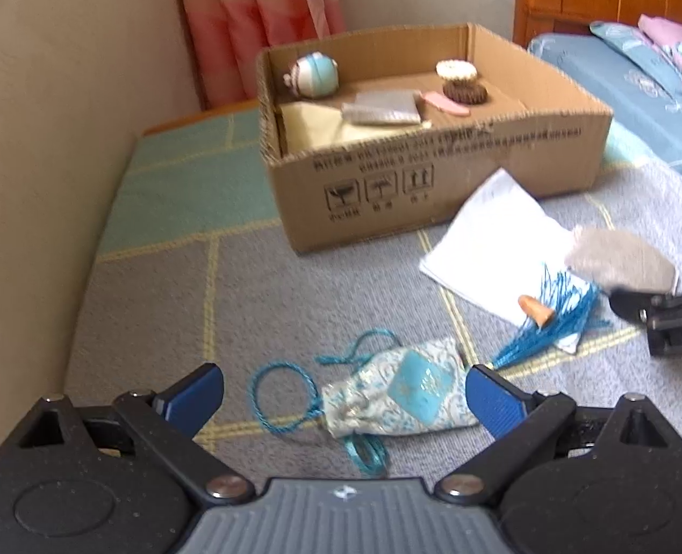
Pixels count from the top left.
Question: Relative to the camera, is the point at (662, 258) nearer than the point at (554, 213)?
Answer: Yes

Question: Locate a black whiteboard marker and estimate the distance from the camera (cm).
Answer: I can't answer that: there isn't a black whiteboard marker in the photo.

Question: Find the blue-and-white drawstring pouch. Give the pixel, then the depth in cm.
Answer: (403, 397), 17.9 centimetres

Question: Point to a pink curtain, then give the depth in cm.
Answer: (253, 5), 64.6 centimetres

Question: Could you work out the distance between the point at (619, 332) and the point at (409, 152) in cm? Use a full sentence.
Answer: The straight-line distance between the point at (619, 332) and the point at (409, 152) is 17.2 centimetres.

